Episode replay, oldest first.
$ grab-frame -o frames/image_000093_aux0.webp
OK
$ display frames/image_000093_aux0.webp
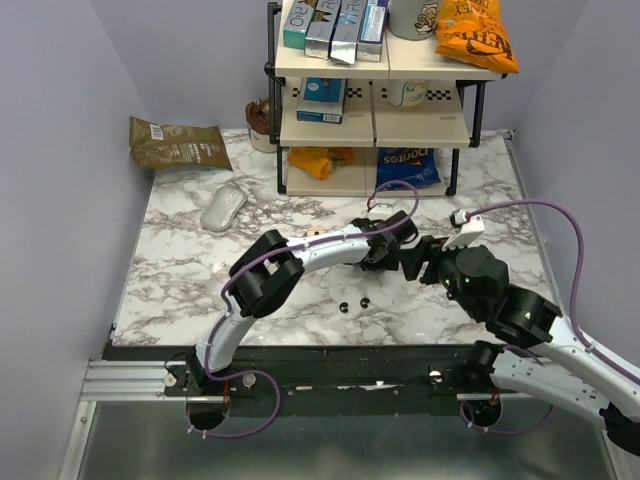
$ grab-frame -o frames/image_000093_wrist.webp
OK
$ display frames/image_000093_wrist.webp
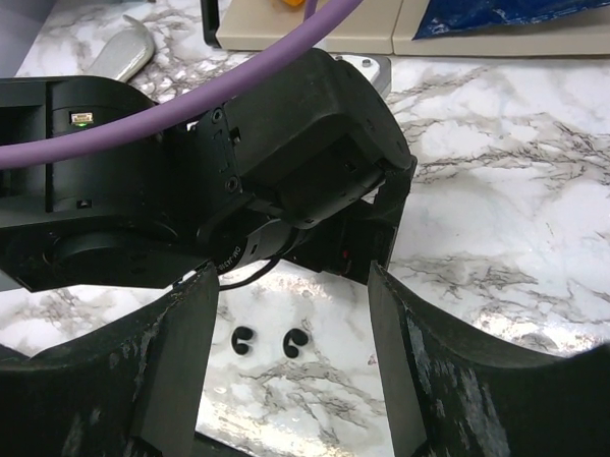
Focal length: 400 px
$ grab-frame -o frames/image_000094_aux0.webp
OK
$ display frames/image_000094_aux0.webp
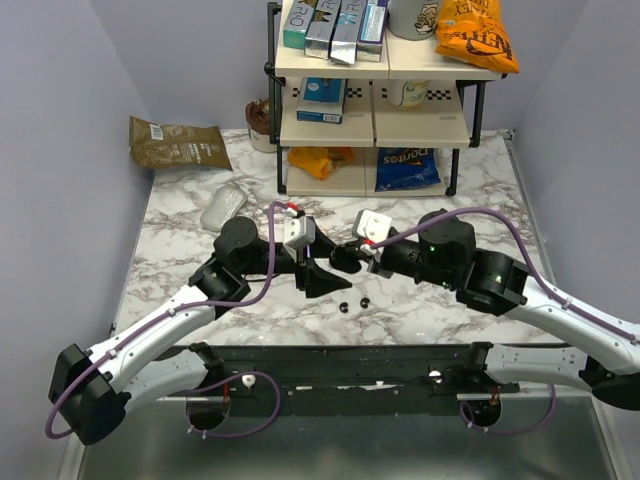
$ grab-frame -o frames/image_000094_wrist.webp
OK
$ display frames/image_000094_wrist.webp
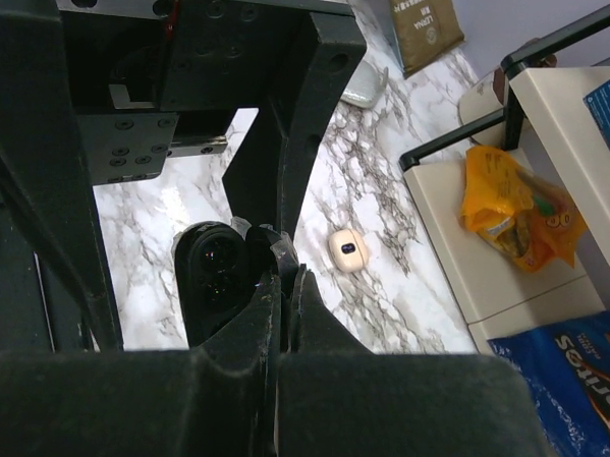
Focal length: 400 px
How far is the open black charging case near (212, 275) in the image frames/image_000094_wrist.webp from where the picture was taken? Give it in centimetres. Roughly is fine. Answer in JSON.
{"answer_cm": 14}
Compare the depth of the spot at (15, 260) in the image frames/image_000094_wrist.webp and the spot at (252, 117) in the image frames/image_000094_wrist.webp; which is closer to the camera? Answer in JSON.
{"answer": "spot at (15, 260) in the image frames/image_000094_wrist.webp"}
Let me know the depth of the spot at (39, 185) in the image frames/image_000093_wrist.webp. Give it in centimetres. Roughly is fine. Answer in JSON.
{"answer_cm": 13}
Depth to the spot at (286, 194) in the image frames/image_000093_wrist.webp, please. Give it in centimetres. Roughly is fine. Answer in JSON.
{"answer_cm": 18}
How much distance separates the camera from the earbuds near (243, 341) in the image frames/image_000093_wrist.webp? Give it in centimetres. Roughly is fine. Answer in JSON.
{"answer_cm": 39}
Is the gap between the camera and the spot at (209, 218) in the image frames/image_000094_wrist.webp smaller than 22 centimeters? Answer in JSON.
{"answer": false}
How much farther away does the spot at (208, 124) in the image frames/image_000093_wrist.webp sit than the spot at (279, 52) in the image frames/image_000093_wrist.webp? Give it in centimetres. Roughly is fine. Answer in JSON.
{"answer_cm": 6}
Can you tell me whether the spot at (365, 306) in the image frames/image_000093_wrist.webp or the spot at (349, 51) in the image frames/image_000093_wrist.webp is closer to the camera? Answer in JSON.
{"answer": "spot at (365, 306) in the image frames/image_000093_wrist.webp"}
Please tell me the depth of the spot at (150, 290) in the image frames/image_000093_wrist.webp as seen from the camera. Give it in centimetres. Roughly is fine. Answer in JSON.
{"answer_cm": 45}
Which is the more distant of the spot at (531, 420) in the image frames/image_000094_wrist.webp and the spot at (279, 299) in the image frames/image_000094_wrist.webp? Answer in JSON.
{"answer": "spot at (279, 299) in the image frames/image_000094_wrist.webp"}
